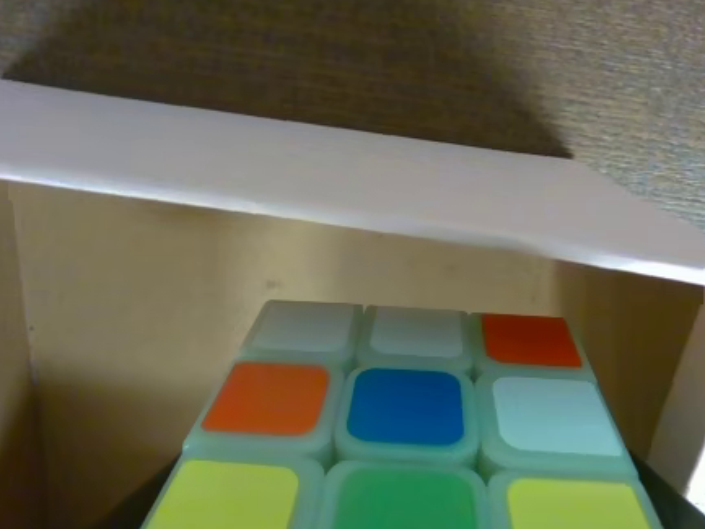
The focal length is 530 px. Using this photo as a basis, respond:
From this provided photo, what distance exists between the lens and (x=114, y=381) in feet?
0.684

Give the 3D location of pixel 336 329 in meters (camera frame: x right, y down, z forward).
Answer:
(-0.003, 0.011, 0.089)

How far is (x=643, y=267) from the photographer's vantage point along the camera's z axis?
63 mm

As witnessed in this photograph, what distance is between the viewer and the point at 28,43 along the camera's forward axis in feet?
0.561

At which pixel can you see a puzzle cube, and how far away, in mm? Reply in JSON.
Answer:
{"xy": [407, 445], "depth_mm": 67}

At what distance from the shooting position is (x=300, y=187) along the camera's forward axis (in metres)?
0.080

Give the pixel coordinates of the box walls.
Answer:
(310, 168)

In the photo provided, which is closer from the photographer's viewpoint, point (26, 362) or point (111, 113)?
point (111, 113)

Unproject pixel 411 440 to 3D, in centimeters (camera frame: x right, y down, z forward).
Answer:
(0.8, 2.2, 6.7)

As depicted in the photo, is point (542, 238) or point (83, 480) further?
point (83, 480)

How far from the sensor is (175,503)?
62 millimetres

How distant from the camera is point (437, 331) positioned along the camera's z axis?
0.289 ft

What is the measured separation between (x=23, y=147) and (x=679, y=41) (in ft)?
0.537

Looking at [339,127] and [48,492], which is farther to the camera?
[48,492]

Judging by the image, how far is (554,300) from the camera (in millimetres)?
174

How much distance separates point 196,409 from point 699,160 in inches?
7.68

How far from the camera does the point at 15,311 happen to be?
7.84 inches

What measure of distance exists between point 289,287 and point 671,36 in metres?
0.141
